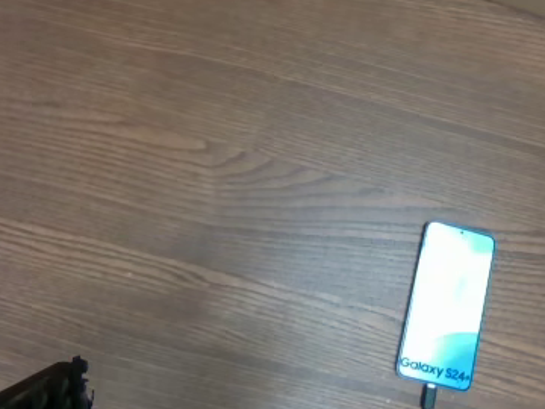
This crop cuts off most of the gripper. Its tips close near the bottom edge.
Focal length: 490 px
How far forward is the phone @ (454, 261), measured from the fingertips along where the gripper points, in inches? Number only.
14.1
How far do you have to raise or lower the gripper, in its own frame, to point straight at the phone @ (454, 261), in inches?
down by 7.4
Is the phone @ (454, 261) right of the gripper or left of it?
right
